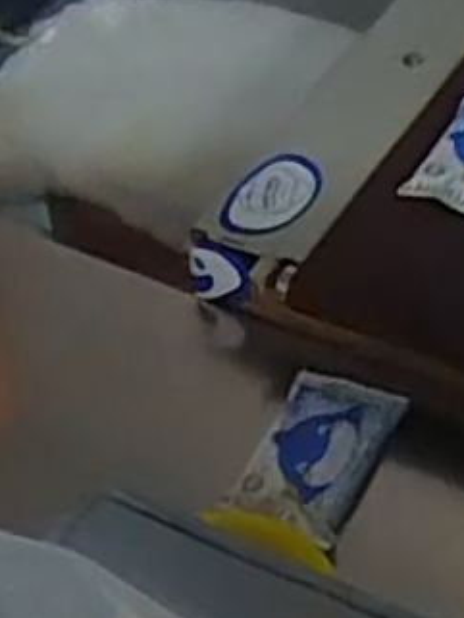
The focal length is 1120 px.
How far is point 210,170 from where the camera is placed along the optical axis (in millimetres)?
1438

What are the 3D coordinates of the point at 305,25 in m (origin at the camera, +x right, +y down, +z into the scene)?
(0.099, -0.382, 1.538)

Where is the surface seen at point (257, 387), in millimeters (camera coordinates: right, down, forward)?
(23, 71, 1007)

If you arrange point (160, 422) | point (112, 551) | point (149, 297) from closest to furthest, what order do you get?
1. point (112, 551)
2. point (149, 297)
3. point (160, 422)

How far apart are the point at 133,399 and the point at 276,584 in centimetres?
55.1

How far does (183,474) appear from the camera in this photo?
1.277 metres

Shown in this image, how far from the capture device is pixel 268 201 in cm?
89.7

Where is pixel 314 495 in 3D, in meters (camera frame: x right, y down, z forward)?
(0.057, 0.128, 0.763)

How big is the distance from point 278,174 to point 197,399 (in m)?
0.278

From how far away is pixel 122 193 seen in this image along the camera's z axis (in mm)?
1359

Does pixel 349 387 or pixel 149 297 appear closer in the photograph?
pixel 349 387

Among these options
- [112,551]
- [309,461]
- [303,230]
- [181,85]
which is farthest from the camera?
[181,85]

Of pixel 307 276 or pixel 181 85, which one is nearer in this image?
pixel 307 276

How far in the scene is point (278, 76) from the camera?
147.1 centimetres

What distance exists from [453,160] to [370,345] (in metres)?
0.180

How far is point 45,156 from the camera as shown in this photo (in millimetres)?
1345

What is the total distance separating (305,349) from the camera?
0.869 meters

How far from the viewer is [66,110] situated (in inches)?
54.10

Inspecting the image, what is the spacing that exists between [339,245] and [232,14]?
83.3cm

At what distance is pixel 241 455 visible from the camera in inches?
45.54

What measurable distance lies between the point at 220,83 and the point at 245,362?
583 millimetres

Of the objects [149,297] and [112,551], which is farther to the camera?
[149,297]

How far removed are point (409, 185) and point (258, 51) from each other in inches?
27.11
